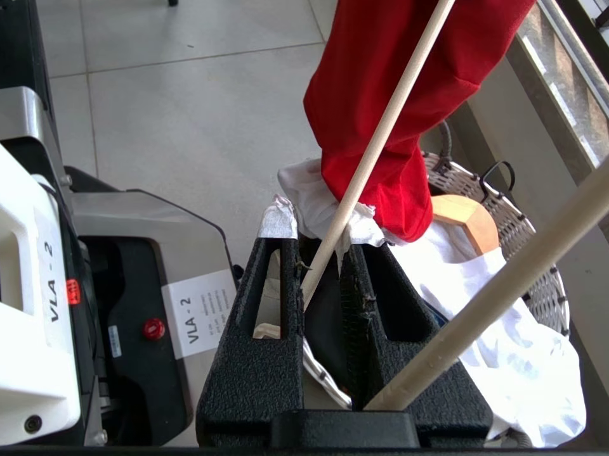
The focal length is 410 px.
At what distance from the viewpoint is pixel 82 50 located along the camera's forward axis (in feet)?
3.295

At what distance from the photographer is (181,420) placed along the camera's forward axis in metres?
0.486

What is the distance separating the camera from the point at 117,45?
40.19 inches

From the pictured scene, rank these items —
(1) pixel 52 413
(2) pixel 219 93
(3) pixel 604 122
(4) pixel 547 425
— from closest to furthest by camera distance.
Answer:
(1) pixel 52 413, (4) pixel 547 425, (3) pixel 604 122, (2) pixel 219 93

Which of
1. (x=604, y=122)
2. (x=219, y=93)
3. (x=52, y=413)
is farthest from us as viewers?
(x=219, y=93)

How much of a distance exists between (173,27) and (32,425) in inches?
41.71

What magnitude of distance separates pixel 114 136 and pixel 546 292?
0.894 meters

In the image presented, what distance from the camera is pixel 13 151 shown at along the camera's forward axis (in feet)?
1.092

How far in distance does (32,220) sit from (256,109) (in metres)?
0.778

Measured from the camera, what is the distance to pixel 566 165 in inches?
29.06

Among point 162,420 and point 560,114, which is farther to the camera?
point 560,114

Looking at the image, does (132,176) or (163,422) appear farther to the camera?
(132,176)

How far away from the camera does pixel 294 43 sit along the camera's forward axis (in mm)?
1091

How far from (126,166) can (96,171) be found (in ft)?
0.214

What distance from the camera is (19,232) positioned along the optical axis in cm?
26.4

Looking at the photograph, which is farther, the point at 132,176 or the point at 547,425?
the point at 132,176

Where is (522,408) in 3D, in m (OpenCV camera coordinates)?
(0.223, 0.185, 0.427)

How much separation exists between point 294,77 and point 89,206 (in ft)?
2.120

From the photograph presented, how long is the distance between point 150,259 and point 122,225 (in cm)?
6.9

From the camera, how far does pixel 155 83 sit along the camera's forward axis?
0.990 metres

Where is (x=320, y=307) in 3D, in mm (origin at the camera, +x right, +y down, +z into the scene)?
(18, 94, 488)

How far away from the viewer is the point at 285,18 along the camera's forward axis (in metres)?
1.123

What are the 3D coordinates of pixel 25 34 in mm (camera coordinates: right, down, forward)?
(-261, -181, 366)
